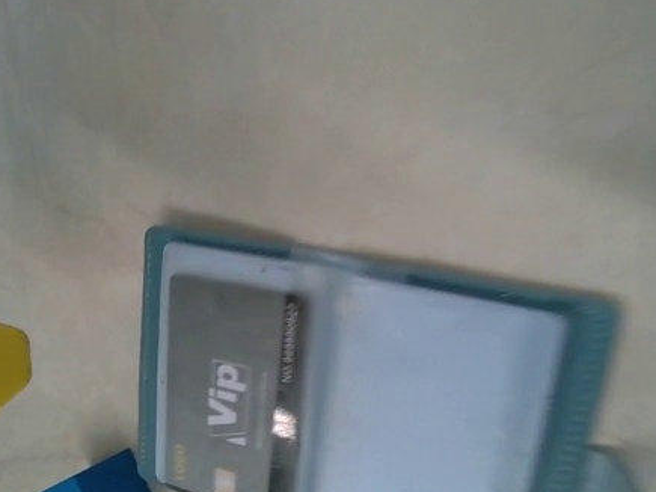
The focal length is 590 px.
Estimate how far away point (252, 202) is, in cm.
20.4
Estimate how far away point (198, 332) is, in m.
0.21
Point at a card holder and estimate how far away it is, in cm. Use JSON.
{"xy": [435, 405], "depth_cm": 17.5}
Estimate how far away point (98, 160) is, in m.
0.24
